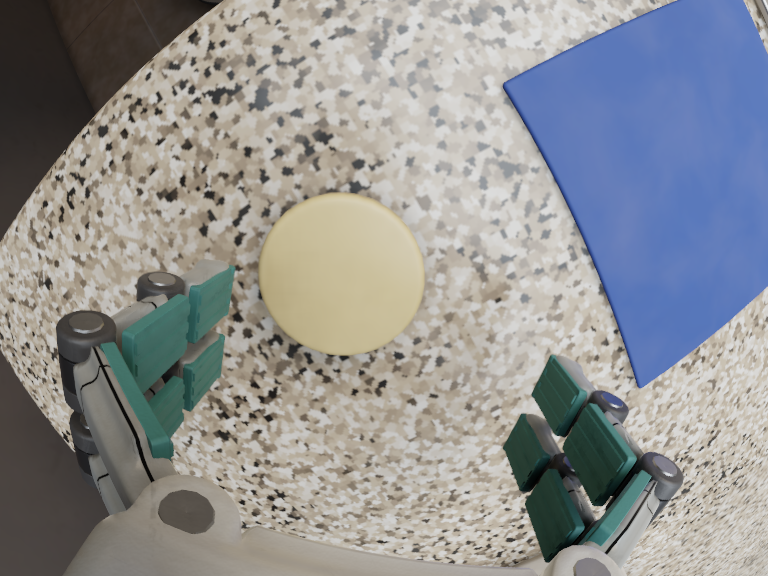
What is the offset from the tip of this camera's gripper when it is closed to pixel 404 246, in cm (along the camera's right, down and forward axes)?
(0.9, -4.7, 1.4)

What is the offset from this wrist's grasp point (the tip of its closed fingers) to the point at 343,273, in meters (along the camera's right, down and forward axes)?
(-0.016, -0.036, 0.018)

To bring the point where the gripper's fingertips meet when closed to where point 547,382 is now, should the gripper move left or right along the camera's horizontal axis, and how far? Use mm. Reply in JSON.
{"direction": "right", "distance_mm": 62}

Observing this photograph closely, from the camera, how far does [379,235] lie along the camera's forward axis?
6.26 inches

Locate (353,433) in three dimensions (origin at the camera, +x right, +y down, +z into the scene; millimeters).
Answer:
(-16, 78, 205)

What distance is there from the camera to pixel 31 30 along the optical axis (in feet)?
2.27

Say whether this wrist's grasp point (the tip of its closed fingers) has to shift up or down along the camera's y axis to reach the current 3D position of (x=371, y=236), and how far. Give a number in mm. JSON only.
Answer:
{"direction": "up", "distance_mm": 51}

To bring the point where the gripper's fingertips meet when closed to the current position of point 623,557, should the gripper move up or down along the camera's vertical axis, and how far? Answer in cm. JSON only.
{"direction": "down", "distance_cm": 2.3}

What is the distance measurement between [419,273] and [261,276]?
0.220ft

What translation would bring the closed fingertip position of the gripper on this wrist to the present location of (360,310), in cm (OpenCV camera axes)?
(-0.9, -2.0, 2.3)

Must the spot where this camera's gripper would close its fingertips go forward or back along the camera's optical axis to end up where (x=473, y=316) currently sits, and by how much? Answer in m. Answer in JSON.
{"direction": "forward", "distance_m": 0.037}

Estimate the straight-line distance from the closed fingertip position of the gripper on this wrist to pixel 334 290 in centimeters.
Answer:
4.1

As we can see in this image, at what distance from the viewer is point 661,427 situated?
8.07 inches

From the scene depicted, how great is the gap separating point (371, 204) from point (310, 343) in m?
0.07

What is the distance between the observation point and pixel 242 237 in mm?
173

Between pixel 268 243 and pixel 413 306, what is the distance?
0.07m

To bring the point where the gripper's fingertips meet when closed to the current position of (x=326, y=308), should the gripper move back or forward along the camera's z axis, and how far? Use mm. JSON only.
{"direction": "forward", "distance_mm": 23}

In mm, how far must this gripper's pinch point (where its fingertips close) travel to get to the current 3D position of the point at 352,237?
53

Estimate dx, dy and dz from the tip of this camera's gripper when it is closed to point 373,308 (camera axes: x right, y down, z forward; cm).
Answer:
(-0.4, -2.1, 2.3)

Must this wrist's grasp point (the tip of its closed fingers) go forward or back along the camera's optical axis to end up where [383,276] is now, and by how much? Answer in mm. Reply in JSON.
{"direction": "forward", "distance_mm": 18}
